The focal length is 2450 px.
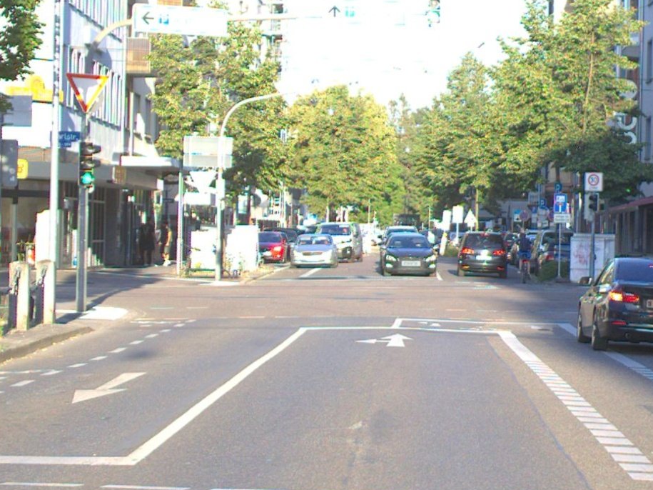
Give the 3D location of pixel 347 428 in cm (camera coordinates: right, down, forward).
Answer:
(16, 139, 1866)

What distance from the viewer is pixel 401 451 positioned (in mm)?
16594

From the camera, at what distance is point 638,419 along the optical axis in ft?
68.7

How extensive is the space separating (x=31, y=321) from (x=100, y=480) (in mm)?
22122

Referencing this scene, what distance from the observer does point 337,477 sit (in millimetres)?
14873

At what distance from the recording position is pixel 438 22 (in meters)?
47.9

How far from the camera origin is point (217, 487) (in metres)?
14.2

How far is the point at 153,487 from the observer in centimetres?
1435

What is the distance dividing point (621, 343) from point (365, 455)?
62.7 feet

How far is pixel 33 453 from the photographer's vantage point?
16751 mm

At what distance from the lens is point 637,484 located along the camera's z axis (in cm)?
1514

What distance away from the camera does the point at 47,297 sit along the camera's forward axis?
36.7m

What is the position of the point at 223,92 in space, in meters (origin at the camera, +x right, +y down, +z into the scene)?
(-3.30, -4.87, 78.87)

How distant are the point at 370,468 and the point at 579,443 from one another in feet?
10.2

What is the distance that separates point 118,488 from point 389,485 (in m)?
1.58

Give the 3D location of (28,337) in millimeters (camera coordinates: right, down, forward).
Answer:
(-4147, 1274, 34335)
